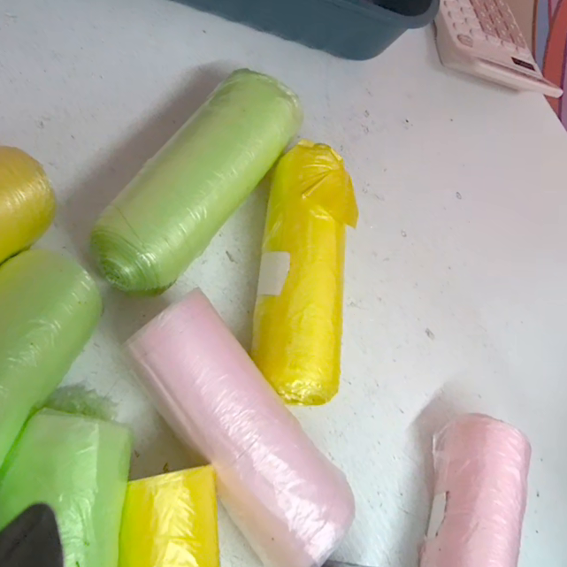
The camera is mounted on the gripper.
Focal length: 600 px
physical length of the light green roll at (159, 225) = 0.148m
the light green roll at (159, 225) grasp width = 0.049m
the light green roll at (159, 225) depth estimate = 0.289m
